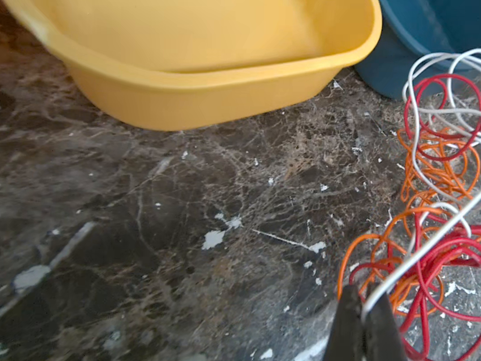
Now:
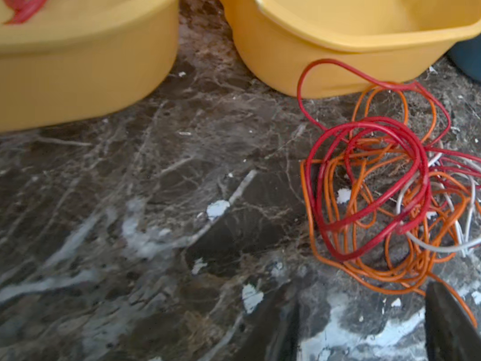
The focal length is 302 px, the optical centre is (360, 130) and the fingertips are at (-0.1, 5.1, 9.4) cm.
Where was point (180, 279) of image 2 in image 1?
out of view
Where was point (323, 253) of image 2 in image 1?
[178, 312]
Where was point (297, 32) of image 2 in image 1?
[109, 76]
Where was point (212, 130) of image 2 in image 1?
[33, 178]
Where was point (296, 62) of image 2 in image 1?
[134, 102]
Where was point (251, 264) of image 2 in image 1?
[75, 339]
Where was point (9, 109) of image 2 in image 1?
out of view
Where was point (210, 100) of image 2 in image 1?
[35, 140]
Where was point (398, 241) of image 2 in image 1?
[277, 283]
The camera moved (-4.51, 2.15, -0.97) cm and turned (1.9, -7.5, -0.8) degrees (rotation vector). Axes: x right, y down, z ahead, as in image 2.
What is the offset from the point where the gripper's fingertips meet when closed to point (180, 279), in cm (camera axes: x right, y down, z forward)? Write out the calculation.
Same point in image 1: out of view, so can't triangulate
Estimated depth ≈ 12.2 cm
Right of the camera ≈ -7.3 cm
Down from the camera ≈ 5.6 cm
Offset = (right, down, depth) − fingertips = (-7.3, 5.6, 12.2) − (-0.1, 5.1, 9.4) = (-7.2, 0.5, 2.8) cm
Between the fingers? no
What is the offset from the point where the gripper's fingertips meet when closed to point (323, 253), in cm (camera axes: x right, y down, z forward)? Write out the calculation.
Same point in image 1: (178, 312)
Lens distortion: small
With the camera's turn undone = (178, 312) rotated by (-1.9, 7.5, 0.8) degrees = (223, 311)
Disparity in x = 223 − 323 = -100 px
Pixels from centre = 223 − 360 = -137 px
Depth = (focal length × move right − pixels from centre × move ahead) / disparity = (302 × (-4.51) − (-137) × (-0.97)) / (-100) = (-1362.02 − 132.89) / (-100) = -1494.91 / (-100) = 14.9 cm
Right of the camera ≈ -1.8 cm
Down from the camera ≈ 5.7 cm
Offset = (right, down, depth) − fingertips = (-1.8, 5.7, 14.9) − (-0.1, 5.1, 9.4) = (-1.7, 0.6, 5.5) cm
Between the fingers? no
